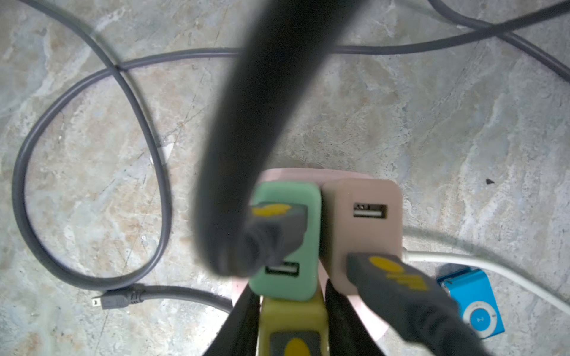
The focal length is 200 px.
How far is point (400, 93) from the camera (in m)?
0.153
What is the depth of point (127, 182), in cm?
15.2
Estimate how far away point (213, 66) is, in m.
0.154
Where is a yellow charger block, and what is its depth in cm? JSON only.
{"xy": [293, 319], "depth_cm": 7.0}
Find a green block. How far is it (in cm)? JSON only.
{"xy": [287, 287], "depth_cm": 7.2}
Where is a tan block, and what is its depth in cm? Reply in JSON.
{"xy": [362, 235], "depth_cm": 7.4}
